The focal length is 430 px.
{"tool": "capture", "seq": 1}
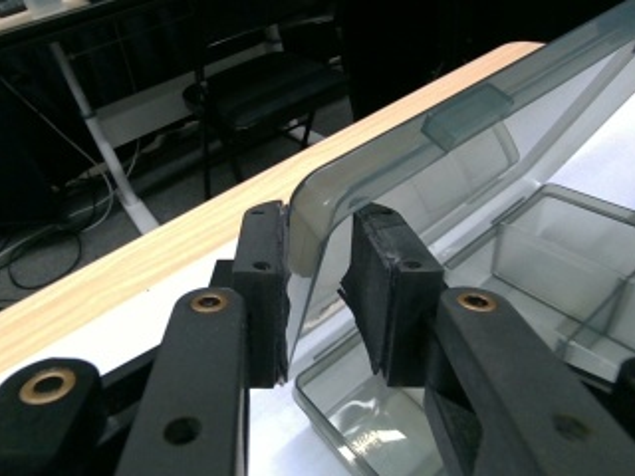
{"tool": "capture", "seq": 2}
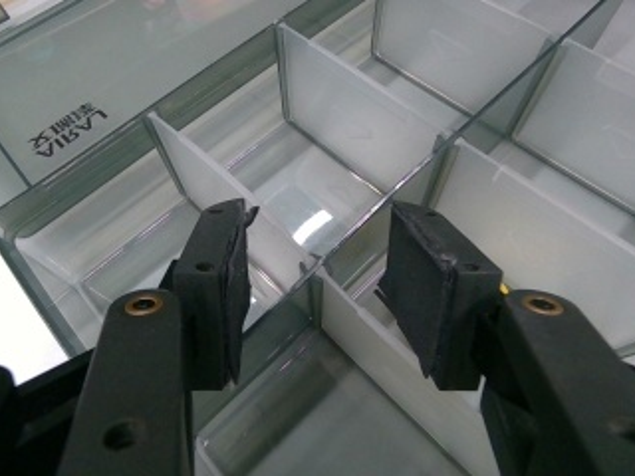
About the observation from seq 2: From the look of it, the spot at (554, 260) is 4.3 inches from the camera.
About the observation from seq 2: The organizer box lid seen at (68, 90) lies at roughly 6.8 inches from the camera.
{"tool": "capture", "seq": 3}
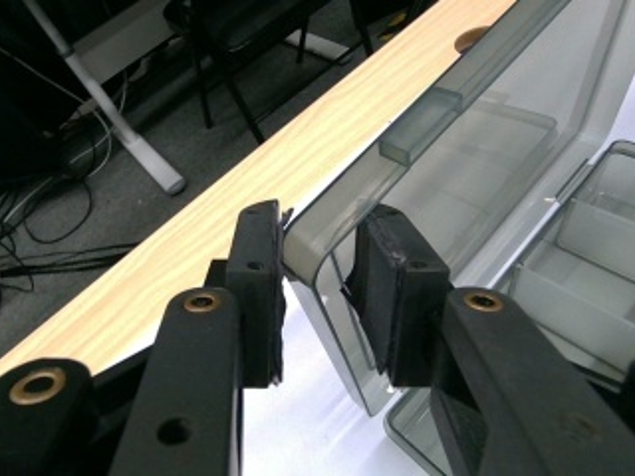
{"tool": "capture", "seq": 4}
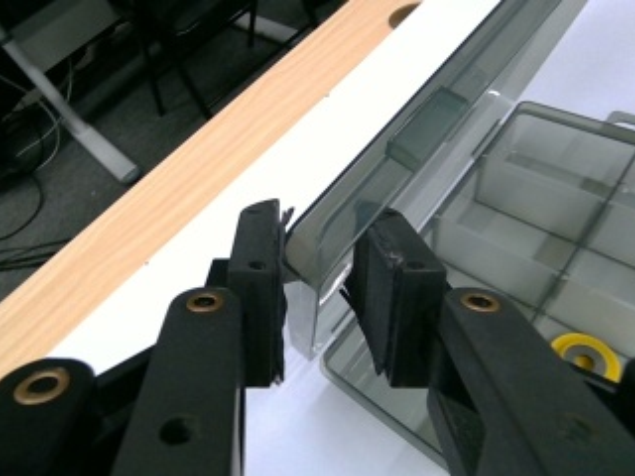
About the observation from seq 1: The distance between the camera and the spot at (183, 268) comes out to 13.6 inches.
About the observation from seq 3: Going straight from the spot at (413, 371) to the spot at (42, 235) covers 62.7 inches.
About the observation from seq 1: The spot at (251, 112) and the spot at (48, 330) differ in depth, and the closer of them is the spot at (48, 330).
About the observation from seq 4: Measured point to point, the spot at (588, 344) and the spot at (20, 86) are 68.0 inches apart.
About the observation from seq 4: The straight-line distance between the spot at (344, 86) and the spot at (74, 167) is 52.7 inches.
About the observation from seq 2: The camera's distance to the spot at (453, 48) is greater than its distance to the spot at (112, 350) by 3.9 inches.
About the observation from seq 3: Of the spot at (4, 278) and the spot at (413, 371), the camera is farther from the spot at (4, 278).
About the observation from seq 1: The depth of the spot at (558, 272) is 9.1 inches.
